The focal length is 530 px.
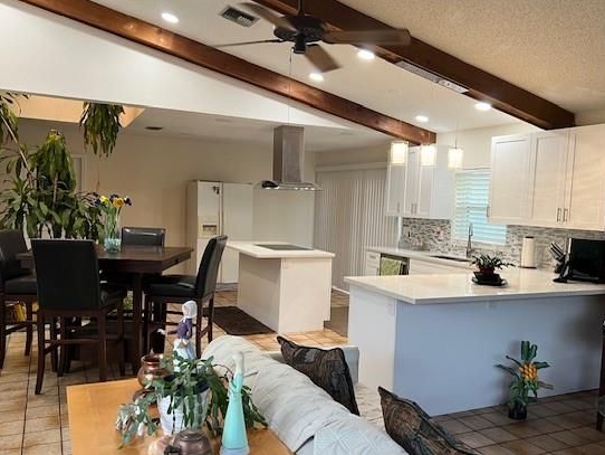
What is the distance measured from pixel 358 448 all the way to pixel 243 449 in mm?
370

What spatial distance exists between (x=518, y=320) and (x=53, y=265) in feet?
11.1

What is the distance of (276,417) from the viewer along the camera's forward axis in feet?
5.96

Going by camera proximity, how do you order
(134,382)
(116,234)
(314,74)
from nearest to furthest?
(134,382) → (116,234) → (314,74)

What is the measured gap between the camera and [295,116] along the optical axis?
19.5 feet

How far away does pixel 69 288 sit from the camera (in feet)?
12.2

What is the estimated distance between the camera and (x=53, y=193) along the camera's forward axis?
5.30 m

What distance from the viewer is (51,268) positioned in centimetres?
368

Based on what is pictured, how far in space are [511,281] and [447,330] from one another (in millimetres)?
955

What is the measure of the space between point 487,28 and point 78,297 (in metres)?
3.37

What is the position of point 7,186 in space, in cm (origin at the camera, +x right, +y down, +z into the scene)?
(-412, -57, 745)

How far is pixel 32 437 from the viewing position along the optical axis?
3117 millimetres

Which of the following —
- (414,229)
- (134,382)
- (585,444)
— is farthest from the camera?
(414,229)

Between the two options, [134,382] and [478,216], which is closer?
[134,382]

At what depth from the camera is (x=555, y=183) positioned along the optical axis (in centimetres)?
456

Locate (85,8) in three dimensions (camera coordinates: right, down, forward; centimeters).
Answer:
(-193, -195, 479)

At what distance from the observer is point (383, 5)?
3577 millimetres

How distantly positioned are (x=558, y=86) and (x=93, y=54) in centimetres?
412

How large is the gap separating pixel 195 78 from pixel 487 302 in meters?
3.58

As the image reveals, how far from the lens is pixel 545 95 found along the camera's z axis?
455cm

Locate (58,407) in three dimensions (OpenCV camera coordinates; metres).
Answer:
(-1.66, 1.22, 3.58)

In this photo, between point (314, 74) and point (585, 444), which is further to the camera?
point (314, 74)

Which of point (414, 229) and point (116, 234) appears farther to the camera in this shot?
point (414, 229)
